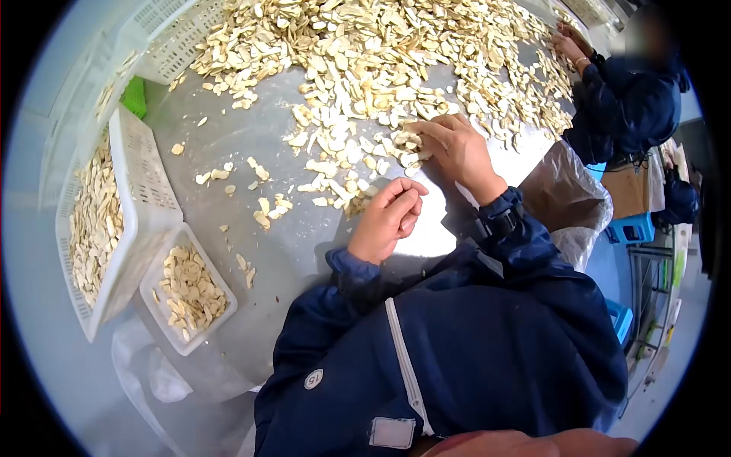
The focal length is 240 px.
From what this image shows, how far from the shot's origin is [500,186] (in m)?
0.305

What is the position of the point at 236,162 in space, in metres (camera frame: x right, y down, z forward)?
(-0.231, -0.110, 0.390)

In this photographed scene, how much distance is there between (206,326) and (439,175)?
1.793ft

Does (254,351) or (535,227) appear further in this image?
(254,351)

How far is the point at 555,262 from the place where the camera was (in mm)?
250

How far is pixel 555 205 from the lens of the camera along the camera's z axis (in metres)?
0.673

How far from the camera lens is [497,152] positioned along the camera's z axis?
38.9 centimetres

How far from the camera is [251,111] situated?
0.392 meters

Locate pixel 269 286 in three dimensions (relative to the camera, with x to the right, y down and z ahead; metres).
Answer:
(-0.161, 0.118, 0.388)

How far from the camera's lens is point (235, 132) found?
0.391 m

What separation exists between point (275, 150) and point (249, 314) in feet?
1.016

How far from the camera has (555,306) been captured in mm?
161

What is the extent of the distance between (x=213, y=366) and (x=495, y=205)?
0.653 meters

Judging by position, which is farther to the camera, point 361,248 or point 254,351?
point 254,351

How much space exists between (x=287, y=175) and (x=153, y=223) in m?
0.266

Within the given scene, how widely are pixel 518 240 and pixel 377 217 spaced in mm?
225

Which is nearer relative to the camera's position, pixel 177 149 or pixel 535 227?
pixel 535 227

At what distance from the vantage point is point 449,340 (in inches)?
7.41

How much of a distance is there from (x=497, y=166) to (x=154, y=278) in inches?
30.48

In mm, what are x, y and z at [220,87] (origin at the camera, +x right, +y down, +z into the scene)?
(-304, -291, 384)

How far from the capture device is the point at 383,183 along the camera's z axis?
392 millimetres
